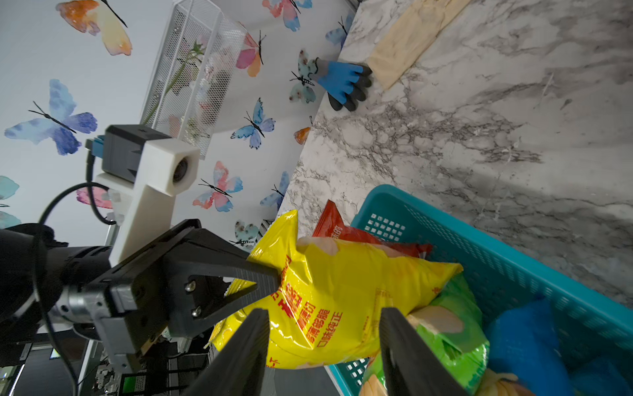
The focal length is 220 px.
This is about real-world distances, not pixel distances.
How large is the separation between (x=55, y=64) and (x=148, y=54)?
0.527 ft

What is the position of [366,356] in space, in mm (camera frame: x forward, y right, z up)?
(181, 39, -121)

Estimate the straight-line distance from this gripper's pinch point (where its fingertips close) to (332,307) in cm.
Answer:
5.9

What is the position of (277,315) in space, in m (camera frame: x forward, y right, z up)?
(0.157, -0.029, -0.078)

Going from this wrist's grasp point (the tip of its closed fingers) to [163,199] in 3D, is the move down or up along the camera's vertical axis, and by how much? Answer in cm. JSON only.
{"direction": "up", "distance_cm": 4.9}

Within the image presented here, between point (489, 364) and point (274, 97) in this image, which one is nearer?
point (489, 364)

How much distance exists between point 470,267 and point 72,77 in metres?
0.802

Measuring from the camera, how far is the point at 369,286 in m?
0.164

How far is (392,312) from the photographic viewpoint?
8.8 cm

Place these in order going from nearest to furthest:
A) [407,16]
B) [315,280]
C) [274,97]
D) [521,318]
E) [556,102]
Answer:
[315,280]
[521,318]
[556,102]
[407,16]
[274,97]

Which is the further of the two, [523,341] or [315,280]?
[523,341]

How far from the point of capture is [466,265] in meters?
0.315

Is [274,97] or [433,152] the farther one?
[274,97]

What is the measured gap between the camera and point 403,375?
2.81 inches

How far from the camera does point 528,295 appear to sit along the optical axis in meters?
0.257

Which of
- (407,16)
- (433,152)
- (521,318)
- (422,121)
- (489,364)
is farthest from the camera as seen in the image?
(407,16)

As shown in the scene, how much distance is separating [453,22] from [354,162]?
304 millimetres

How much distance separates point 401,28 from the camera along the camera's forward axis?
50.5cm

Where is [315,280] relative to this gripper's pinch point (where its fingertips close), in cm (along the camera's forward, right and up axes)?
(5.4, -0.2, -0.1)

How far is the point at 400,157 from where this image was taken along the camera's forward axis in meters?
0.439

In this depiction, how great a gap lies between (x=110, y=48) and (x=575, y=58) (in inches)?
31.63

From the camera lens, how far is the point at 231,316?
0.166m

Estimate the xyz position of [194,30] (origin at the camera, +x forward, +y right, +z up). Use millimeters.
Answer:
(481, -270, 337)

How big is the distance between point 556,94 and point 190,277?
1.487ft

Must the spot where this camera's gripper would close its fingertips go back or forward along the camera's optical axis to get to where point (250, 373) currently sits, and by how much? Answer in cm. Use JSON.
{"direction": "back", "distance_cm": 2.1}

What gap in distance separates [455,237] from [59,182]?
780mm

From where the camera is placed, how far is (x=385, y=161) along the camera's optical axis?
46.4cm
